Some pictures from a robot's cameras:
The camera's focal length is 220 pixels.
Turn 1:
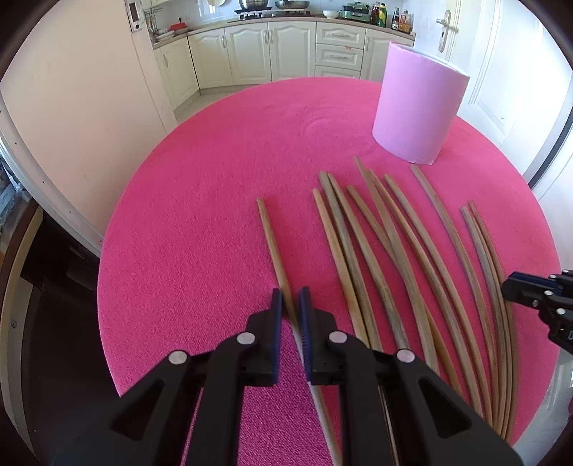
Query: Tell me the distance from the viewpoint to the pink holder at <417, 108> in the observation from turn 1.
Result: around 0.141 m
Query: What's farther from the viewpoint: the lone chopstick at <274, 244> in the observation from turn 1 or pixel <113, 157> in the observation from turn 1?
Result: pixel <113, 157> in the observation from turn 1
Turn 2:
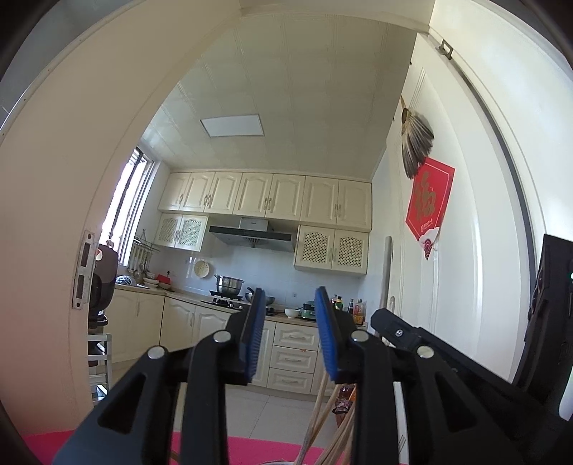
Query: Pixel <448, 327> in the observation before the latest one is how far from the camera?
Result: around 0.109 m
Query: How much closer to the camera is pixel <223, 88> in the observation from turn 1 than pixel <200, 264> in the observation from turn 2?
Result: 0.789 m
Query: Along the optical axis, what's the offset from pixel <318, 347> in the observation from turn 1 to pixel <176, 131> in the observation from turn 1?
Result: around 0.150 m
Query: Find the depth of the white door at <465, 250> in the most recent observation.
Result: around 0.426 m
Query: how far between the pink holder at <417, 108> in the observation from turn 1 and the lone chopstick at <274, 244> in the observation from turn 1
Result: around 0.168 m
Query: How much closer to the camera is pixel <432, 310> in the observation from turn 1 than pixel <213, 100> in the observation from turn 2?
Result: 1.353 m
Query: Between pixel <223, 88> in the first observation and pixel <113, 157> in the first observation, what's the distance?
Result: around 2.163 m
